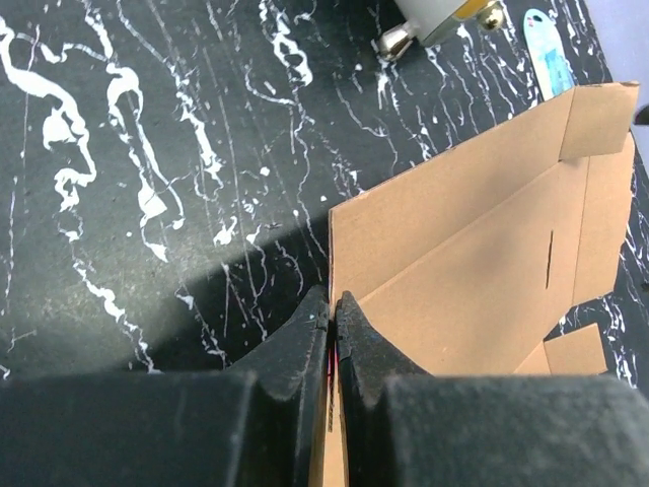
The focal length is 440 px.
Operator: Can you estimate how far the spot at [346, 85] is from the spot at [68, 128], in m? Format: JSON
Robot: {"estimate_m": 0.206}
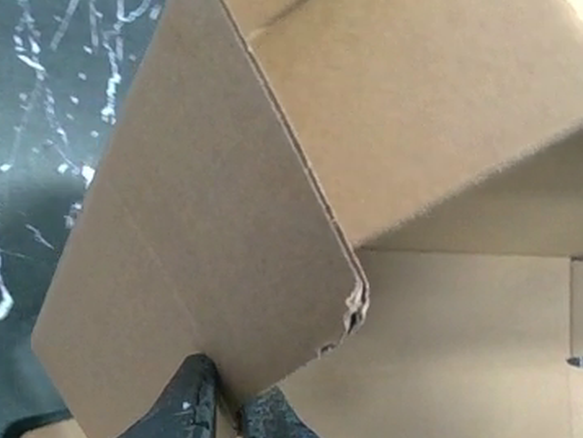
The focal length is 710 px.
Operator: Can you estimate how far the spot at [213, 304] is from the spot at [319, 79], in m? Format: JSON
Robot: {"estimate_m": 0.048}
